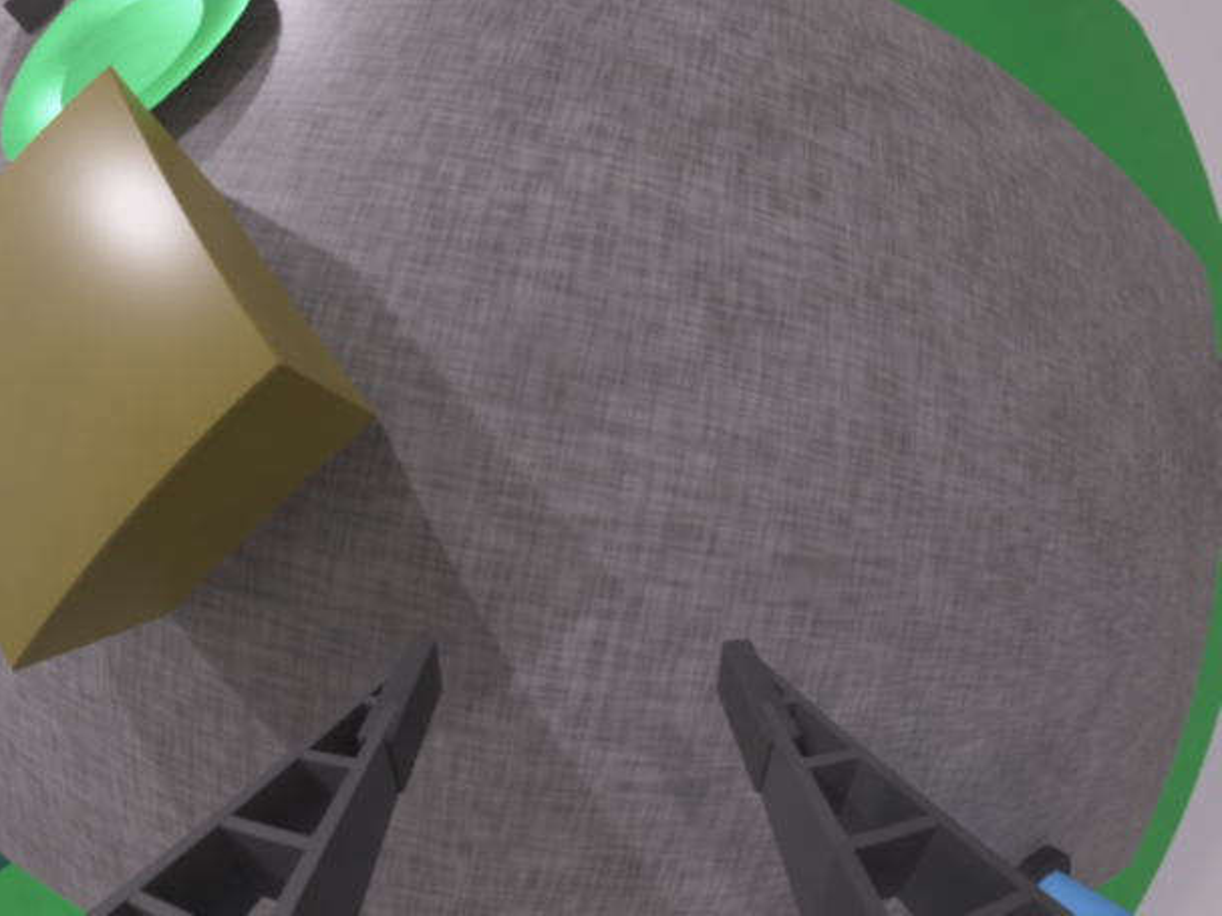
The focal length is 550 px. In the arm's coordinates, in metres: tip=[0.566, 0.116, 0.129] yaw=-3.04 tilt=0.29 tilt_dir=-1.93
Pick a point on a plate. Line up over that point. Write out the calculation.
Plate: at (133, 35)
Spot straight below the gripper: (550, 600)
Error right in the picture: about -0.237 m
Error up in the picture: about 0.275 m
Picture right, in the arm's axes = (cos(yaw), sin(yaw)) = (cos(-3.04), sin(-3.04)) = (-0.995, -0.101)
Picture up, in the arm's axes = (-sin(yaw), cos(yaw)) = (0.101, -0.995)
Move = error right * picture right + error up * picture up = -0.237 * (-0.995, -0.101) + 0.275 * (0.101, -0.995) = (0.264, -0.250) m
Goal = tip + move = (0.566, 0.116) + (0.264, -0.250) = (0.830, -0.134) m
Length of the move = sqrt(0.264^2 + (-0.250)^2) = 0.364 m
Lined up before moving (within 0.02 m)? 0.364 >= 0.02, so no
